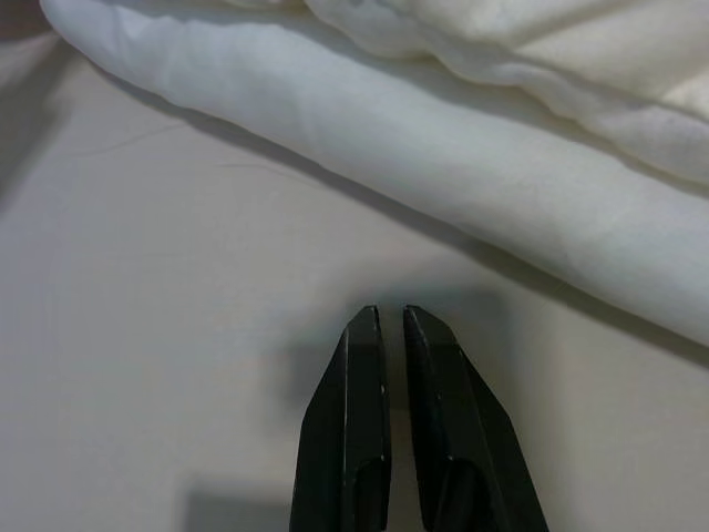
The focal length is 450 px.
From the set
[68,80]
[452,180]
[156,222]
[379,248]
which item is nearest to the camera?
[452,180]

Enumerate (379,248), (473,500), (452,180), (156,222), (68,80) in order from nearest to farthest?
(473,500) → (452,180) → (379,248) → (156,222) → (68,80)

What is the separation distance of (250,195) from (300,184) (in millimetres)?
17

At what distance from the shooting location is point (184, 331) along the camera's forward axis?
0.420ft

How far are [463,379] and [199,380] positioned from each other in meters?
0.076

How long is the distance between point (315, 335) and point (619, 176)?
7.5cm

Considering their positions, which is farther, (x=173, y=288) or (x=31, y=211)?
(x=31, y=211)

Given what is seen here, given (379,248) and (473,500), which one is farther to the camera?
(379,248)

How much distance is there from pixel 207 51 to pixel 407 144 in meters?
0.063

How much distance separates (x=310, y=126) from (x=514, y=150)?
4.9 cm

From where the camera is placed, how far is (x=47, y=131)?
7.54 inches

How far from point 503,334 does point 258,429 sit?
6.4 cm

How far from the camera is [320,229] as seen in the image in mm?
124

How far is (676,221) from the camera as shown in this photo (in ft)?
0.240

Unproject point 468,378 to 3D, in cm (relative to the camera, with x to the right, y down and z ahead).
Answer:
(1.9, 2.1, 7.8)

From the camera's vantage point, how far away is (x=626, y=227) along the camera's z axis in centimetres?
7.7

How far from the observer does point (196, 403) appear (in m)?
0.119

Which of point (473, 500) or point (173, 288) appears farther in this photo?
point (173, 288)

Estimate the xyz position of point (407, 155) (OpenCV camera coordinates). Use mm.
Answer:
(11, -22, 96)

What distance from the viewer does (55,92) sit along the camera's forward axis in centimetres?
20.0

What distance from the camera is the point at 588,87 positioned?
70 mm

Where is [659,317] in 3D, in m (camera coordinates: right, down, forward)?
(0.056, 0.011, 0.082)

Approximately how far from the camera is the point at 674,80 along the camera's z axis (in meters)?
0.065
